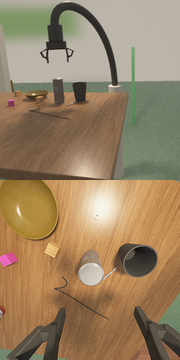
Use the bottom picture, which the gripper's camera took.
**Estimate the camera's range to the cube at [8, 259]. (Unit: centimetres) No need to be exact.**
Around 31 centimetres.

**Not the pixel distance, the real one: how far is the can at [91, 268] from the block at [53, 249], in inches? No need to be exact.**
Around 6 inches.

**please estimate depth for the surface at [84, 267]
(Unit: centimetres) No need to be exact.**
Around 20 centimetres.

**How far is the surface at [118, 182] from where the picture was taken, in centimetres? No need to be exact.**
Around 26 centimetres.

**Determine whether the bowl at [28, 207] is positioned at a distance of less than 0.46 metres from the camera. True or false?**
True.

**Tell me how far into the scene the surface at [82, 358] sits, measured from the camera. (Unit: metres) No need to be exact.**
Around 0.55 metres.

